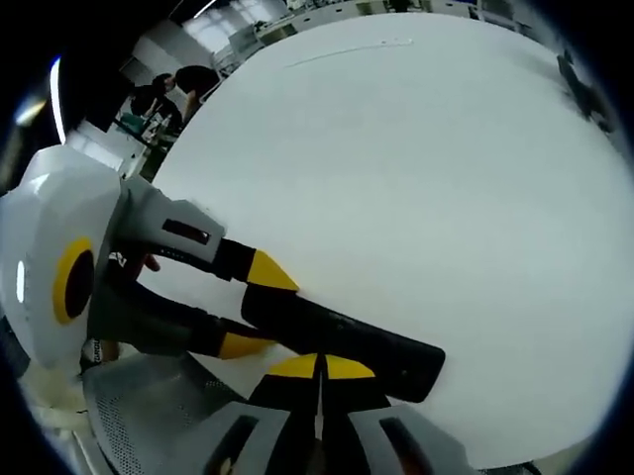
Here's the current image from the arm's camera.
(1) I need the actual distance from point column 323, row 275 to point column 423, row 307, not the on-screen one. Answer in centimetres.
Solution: 7.5 centimetres
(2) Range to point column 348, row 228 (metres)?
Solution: 0.157 metres
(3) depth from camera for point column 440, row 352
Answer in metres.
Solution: 0.096 metres
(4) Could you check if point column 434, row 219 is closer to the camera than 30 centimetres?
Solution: Yes
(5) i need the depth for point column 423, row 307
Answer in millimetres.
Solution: 119 millimetres
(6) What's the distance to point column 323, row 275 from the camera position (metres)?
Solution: 0.155 metres
